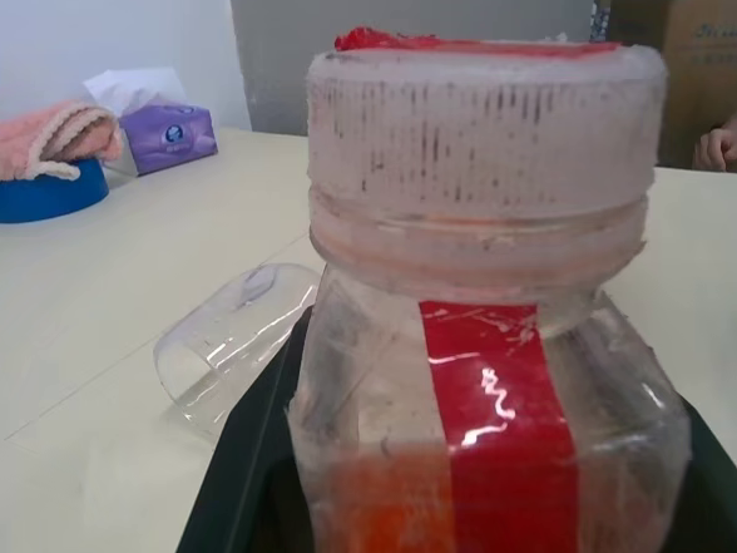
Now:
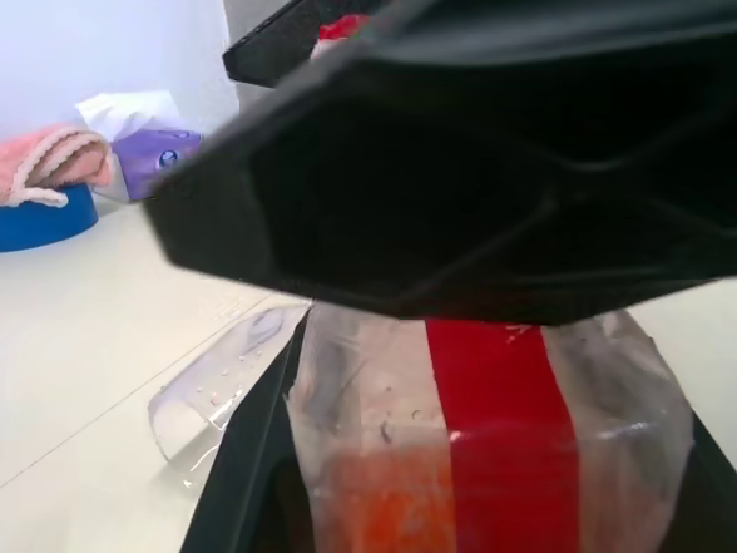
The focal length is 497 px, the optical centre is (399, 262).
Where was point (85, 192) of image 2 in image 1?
[96, 166]
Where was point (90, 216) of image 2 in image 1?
[101, 188]
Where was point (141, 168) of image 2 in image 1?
[147, 142]
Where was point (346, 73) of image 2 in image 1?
moved
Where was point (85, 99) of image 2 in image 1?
[91, 77]
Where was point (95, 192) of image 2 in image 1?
[105, 166]
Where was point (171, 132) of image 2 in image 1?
[176, 107]
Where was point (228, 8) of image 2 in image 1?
out of view
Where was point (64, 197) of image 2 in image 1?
[77, 170]
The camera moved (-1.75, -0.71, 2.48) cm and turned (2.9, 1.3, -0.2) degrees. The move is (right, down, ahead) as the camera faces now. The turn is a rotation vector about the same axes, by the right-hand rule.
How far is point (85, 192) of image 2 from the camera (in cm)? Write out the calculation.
In image 1: (96, 166)
Lens distortion: small
Without the rotation = (96, 166) rotated by (-2.9, -1.3, 0.2) degrees = (83, 190)
Disparity in x = 83 - 85 = -2 px, too small to triangulate
Depth by eye ~ 50.9 cm
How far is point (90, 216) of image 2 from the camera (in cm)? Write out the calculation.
In image 1: (101, 188)
Lens distortion: small
Without the rotation = (101, 188) rotated by (-2.9, -1.3, 0.2) degrees = (88, 212)
Disparity in y = 212 - 216 = -4 px, too small to triangulate
Depth by eye ~ 51.7 cm
